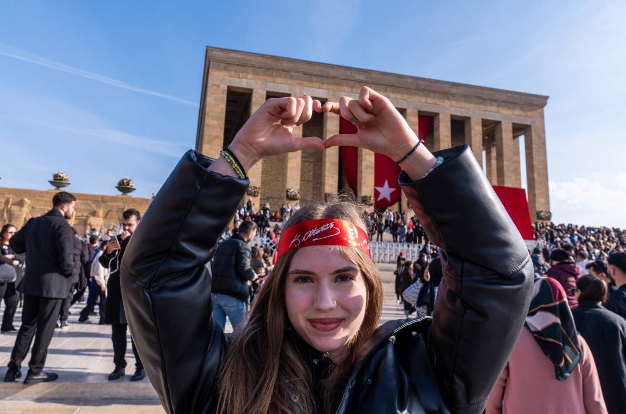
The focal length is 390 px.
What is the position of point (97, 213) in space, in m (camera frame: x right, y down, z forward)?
(-12.53, 0.37, 22.84)

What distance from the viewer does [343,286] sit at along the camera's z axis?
4.24 feet

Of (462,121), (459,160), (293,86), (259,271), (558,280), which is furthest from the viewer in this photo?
(462,121)

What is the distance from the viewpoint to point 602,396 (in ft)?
8.14

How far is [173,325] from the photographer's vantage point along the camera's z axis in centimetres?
108

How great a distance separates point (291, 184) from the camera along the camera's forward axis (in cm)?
2494

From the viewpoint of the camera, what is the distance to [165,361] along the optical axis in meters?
1.08

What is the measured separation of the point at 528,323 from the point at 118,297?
418 centimetres

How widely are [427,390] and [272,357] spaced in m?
0.46

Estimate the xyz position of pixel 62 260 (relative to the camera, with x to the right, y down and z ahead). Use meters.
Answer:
(-2.85, 0.61, 4.48)

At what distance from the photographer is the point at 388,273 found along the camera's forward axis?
15.9 metres

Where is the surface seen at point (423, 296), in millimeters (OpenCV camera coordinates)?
(1513, 1228, 5391)

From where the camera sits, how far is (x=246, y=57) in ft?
84.2

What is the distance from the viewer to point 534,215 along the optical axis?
27.9 m

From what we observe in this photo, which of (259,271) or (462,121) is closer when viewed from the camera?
(259,271)

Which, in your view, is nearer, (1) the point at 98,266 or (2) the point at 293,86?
(1) the point at 98,266

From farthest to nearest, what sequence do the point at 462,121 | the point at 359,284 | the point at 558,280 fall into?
the point at 462,121 → the point at 558,280 → the point at 359,284

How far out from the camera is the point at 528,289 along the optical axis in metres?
1.09

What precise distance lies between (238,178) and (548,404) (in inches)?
88.7

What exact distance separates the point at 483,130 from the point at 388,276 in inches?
841

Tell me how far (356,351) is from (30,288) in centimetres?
450

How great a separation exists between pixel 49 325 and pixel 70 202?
147 cm

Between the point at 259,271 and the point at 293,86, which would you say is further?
the point at 293,86
